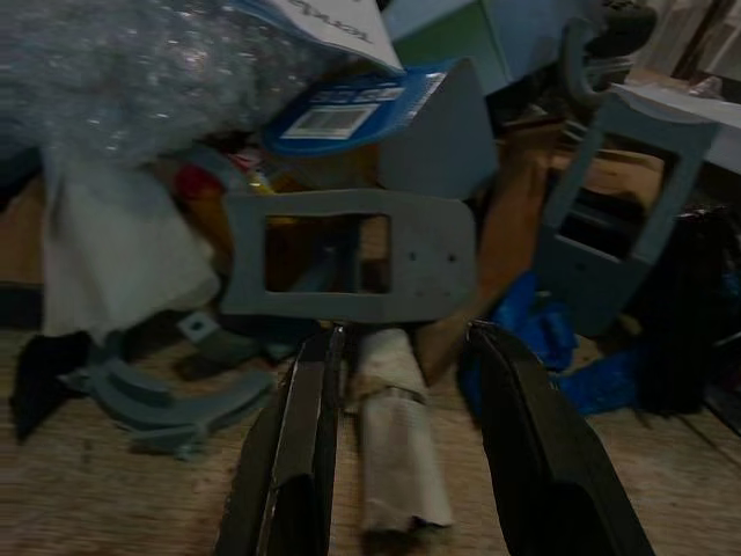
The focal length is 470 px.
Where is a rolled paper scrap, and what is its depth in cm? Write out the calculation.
Position in the image: (394, 430)
Opposite edges: (380, 331), (408, 530)
Apparent size = sqrt((408 - 380)^2 + (530 - 331)^2) = 201 px
Real size: about 6.6 cm
Depth = focal length * real size / apparent size = 470 * 6.6 / 201 = 15.4 cm
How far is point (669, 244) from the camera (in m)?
0.18
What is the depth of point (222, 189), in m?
0.17
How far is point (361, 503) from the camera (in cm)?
14.2
